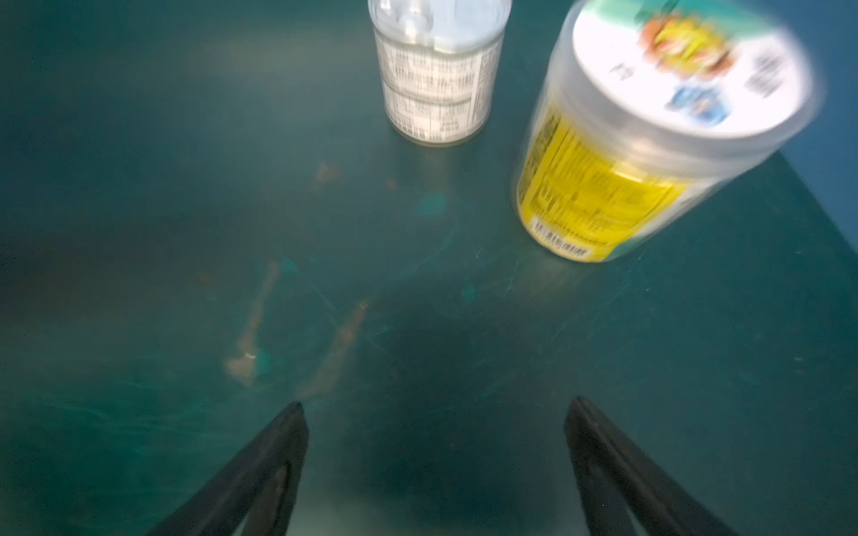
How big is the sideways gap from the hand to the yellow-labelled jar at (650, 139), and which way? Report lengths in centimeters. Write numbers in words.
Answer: Seven centimetres right.
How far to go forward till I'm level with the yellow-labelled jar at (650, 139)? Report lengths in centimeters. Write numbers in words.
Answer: Five centimetres.
